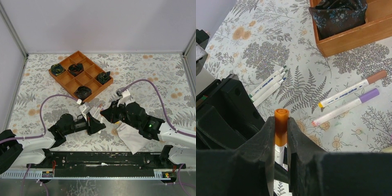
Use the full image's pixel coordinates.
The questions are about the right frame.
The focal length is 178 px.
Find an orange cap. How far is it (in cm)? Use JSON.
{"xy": [281, 121], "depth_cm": 14.1}
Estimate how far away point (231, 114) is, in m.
0.186
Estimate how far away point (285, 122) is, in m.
0.142
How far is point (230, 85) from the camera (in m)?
0.174
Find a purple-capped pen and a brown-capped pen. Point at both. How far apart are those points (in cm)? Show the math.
Purple-capped pen: at (349, 105), depth ≈ 29.5 cm
Brown-capped pen: at (352, 89), depth ≈ 30.1 cm
Gap in the image plane ≈ 2.8 cm
Depth gap = 30.1 - 29.5 = 0.6 cm
Straight-line distance = √(gap in the image plane² + depth gap²) = √(2.8² + 0.6²) = 2.9 cm
